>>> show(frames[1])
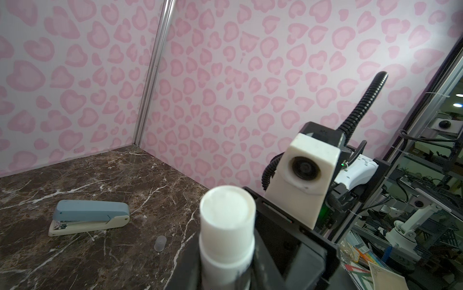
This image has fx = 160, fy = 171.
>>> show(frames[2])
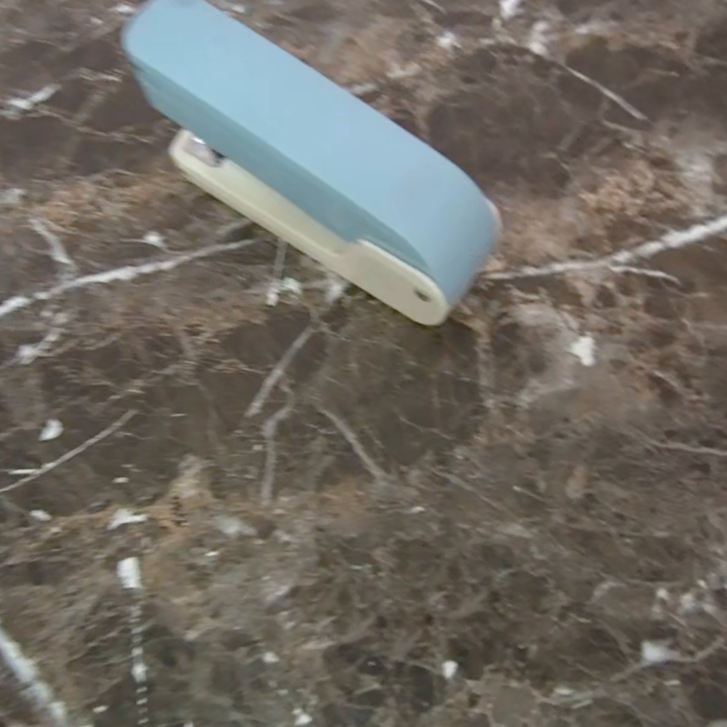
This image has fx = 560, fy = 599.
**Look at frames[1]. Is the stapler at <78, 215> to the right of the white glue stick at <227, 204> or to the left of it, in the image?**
Left.

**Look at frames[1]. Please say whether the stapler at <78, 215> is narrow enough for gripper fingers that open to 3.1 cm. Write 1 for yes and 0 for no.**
0

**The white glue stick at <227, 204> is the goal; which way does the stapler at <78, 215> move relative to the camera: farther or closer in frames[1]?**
Closer.

